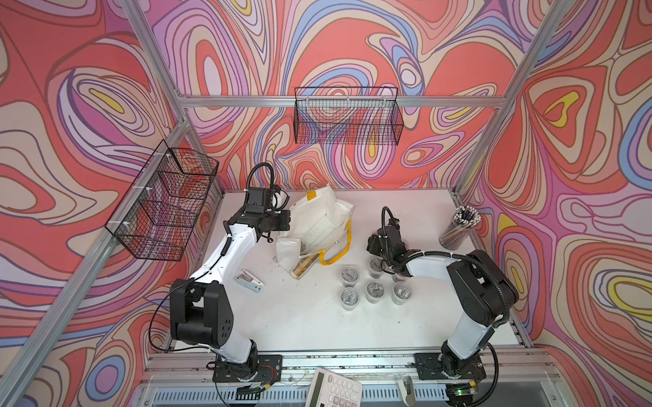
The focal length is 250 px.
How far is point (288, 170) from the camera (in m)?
1.170
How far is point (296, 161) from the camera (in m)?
1.136
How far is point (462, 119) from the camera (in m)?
0.991
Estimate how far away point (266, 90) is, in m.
0.901
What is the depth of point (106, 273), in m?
0.635
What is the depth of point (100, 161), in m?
0.610
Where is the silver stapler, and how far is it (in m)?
(247, 280), 0.905 m
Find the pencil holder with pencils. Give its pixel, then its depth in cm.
(454, 235), 95.3 cm
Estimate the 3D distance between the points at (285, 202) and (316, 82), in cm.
46.2
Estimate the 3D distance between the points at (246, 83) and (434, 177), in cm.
92.3
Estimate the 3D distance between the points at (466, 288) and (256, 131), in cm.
91.6
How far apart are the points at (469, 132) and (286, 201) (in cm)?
81.9
